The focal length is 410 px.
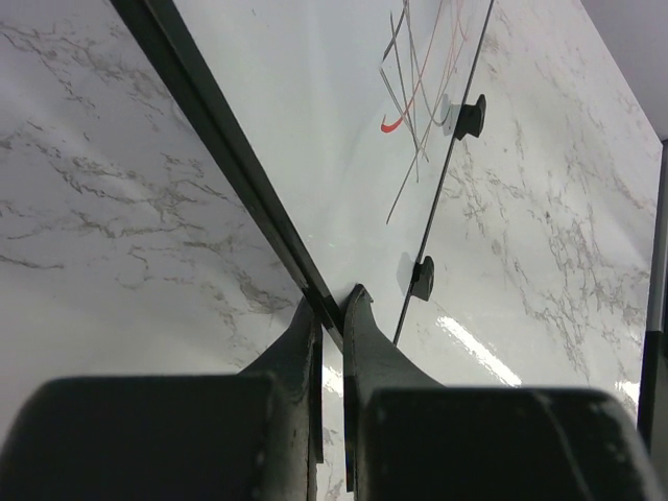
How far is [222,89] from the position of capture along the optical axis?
0.082m

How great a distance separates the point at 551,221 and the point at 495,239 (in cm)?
9.9

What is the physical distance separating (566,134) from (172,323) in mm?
452

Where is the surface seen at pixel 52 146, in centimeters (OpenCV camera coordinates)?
(-12.0, -4.4, 17.0)

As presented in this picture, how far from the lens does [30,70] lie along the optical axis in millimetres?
170

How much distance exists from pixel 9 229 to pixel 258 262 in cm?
10.4

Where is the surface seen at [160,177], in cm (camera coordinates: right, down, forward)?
(-8.5, -3.5, 19.3)

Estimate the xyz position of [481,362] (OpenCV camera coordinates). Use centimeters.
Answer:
(10.6, 8.3, 30.5)

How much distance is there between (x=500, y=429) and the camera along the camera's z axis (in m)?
0.035

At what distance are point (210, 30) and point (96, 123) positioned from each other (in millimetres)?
134

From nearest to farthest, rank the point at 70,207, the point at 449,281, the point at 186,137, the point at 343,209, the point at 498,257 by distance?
the point at 343,209 < the point at 70,207 < the point at 186,137 < the point at 449,281 < the point at 498,257

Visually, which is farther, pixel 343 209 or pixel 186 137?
pixel 186 137

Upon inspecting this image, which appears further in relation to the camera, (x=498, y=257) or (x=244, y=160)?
(x=498, y=257)

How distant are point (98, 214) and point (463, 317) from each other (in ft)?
0.792

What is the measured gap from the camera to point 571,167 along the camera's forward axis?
44.4 centimetres

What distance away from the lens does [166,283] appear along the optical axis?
0.613ft

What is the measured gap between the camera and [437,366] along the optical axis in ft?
0.911

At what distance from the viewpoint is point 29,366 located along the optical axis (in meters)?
0.154

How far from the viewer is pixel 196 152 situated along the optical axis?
0.672 feet

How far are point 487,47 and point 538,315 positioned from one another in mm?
253

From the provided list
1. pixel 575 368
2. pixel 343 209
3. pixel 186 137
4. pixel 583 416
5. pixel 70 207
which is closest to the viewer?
pixel 583 416

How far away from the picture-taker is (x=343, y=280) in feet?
0.476
